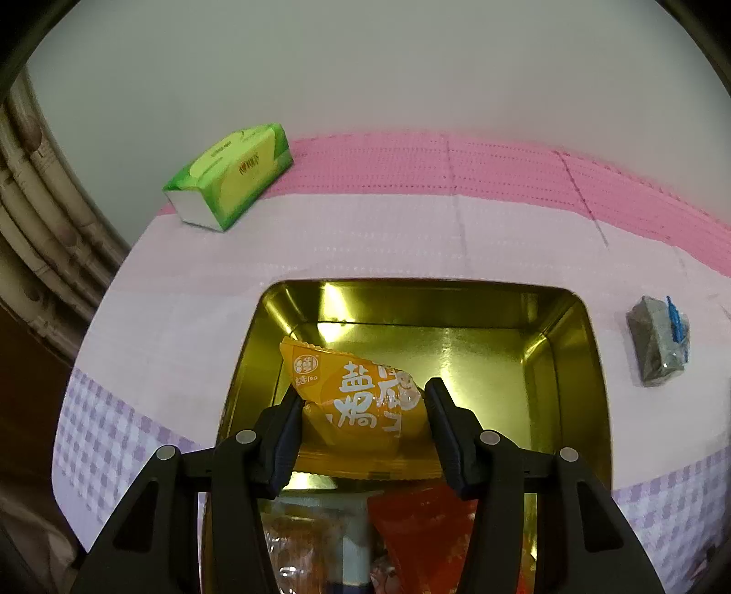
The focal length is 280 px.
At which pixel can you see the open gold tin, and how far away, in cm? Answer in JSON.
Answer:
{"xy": [580, 365], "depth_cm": 11.3}

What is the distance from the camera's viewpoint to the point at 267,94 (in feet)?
0.97

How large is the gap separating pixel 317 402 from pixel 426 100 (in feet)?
1.19

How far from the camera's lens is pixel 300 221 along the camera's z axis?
0.25 meters

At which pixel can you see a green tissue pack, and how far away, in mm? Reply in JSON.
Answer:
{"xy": [230, 182], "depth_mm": 244}

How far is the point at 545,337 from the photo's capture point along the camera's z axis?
15.4cm

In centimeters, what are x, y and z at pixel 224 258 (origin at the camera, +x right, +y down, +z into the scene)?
(-13.4, -4.7, 23.9)

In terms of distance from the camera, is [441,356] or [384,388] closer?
[384,388]

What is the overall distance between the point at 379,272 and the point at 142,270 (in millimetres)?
287

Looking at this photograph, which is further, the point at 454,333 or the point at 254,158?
the point at 254,158

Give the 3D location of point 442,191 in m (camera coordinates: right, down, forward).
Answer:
(0.073, -0.113, 0.248)

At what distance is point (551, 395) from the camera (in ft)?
0.45

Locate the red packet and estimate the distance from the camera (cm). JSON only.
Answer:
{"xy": [424, 525], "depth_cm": 9.0}

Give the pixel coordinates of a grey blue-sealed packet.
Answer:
[658,338]

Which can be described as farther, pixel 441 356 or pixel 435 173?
pixel 435 173

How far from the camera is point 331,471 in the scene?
0.326 feet

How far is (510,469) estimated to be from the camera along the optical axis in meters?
0.06

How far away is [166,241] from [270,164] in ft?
0.53

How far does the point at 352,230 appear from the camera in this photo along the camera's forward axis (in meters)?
0.23

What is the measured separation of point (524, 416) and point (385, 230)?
6.91 inches

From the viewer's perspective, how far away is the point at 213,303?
0.694 feet
